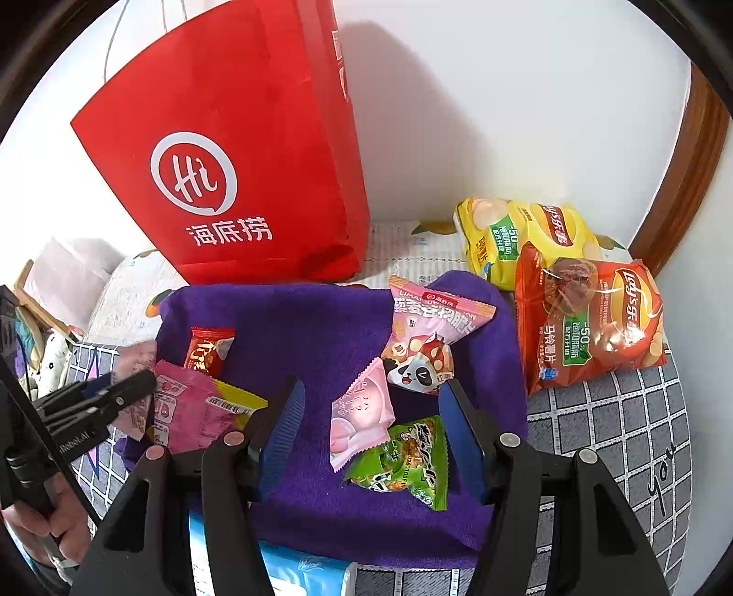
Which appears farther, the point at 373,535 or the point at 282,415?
the point at 373,535

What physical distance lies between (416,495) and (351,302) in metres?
0.159

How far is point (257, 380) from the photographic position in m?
0.233

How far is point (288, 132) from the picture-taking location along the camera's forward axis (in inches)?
5.68

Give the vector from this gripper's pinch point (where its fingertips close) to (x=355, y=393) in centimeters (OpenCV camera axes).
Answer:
(-1.3, 2.0, 6.0)

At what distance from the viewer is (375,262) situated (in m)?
0.303

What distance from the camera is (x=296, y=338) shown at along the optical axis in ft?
0.819

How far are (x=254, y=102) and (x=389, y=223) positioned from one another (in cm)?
23.1

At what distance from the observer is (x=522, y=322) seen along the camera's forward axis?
0.203 metres

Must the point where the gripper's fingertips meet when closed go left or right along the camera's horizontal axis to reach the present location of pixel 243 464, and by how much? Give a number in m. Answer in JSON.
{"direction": "left", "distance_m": 0.038}

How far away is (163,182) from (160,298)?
21.6cm

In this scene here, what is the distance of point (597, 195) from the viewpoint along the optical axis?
27.4 centimetres

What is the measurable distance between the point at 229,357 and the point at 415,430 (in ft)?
0.612

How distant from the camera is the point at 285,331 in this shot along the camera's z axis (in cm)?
25.2

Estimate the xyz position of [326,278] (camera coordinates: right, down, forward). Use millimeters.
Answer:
(-45, -33, 275)

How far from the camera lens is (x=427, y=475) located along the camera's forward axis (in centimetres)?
15.1

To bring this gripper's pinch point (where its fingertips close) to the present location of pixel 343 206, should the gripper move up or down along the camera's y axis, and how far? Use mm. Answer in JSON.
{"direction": "up", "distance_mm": 116}

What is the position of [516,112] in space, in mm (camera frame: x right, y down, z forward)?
(152, -209, 212)

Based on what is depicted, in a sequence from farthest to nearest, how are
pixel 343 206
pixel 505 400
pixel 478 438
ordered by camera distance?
1. pixel 343 206
2. pixel 505 400
3. pixel 478 438

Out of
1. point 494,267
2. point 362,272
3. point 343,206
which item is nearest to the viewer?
point 343,206

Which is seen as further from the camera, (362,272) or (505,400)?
(362,272)

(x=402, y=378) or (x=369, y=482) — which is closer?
(x=369, y=482)

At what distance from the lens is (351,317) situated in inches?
9.50

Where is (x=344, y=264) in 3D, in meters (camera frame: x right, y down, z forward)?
(-0.026, -0.044, 0.261)

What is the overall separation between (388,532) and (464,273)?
0.726ft

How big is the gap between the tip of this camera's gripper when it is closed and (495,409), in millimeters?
100

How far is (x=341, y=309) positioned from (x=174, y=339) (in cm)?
18.8
